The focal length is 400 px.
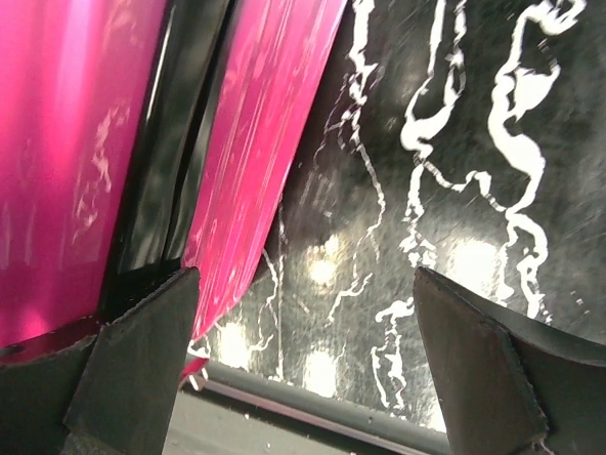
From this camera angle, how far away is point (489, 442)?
0.088 meters

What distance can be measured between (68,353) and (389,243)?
0.565 feet

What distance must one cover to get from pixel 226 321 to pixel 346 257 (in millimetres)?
109

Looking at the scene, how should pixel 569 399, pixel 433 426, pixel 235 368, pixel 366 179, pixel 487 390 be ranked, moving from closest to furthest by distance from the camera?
pixel 569 399, pixel 487 390, pixel 366 179, pixel 433 426, pixel 235 368

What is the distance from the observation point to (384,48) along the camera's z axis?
18.9cm

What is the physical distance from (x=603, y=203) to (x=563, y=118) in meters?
0.042

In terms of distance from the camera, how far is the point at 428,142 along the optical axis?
0.638ft

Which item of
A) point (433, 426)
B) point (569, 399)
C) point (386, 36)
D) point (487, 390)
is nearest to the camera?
point (569, 399)

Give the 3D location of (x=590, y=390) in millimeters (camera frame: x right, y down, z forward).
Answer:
(41, 23, 56)

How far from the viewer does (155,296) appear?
11.3 cm

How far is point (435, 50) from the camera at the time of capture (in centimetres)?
18.0

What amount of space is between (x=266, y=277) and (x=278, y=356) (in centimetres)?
6.0

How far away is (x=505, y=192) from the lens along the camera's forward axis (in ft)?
0.616

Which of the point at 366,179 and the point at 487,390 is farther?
the point at 366,179

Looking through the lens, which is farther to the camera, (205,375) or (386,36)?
(205,375)

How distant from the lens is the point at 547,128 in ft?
0.567

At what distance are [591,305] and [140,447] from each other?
200mm

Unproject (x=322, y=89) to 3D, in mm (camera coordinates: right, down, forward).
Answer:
(10, -71, 207)

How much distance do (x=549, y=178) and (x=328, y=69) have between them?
117 millimetres

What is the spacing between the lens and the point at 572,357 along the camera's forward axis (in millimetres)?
69

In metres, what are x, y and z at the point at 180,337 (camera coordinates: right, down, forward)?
(-0.040, 0.036, 0.132)

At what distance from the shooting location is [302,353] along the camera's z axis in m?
0.269

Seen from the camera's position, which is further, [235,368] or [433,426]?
[235,368]
